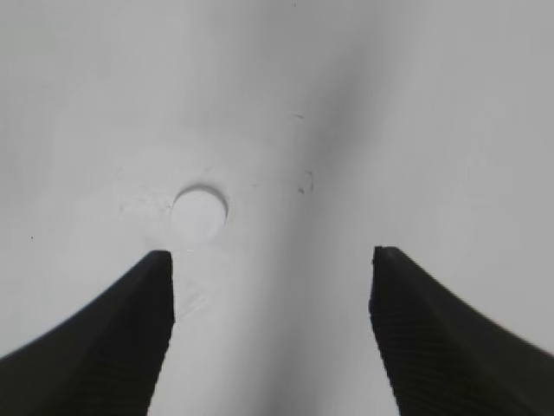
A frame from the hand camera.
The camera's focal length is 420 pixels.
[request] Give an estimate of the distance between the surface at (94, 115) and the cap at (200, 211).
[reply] Approx. 9.6 cm
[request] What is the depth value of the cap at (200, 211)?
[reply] Approx. 30.7 cm
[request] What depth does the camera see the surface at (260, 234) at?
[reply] Approx. 31.7 cm
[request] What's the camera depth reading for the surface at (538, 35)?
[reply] Approx. 31.2 cm
